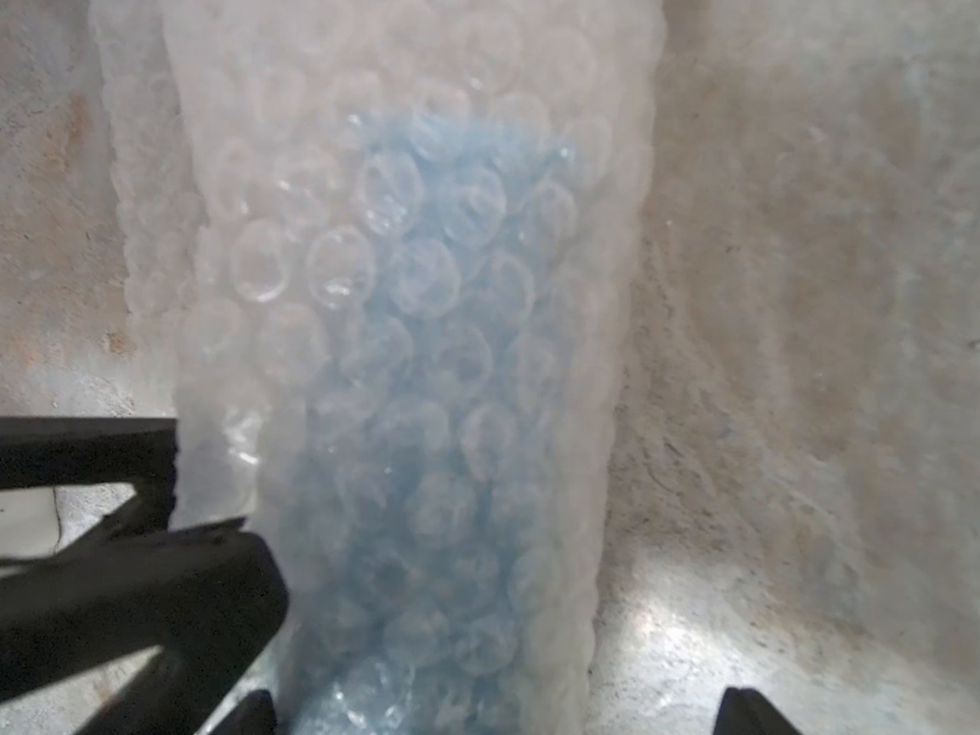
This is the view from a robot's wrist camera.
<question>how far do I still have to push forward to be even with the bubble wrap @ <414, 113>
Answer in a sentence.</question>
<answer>Only counting the approach direction, the bubble wrap @ <414, 113> is forward of the fingertip plane by 0.8 inches.</answer>
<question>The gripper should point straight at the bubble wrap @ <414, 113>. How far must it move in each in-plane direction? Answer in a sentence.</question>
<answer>Before approaching the bubble wrap @ <414, 113>, the arm must first move 0.5 inches to the left and 3.3 inches up.</answer>
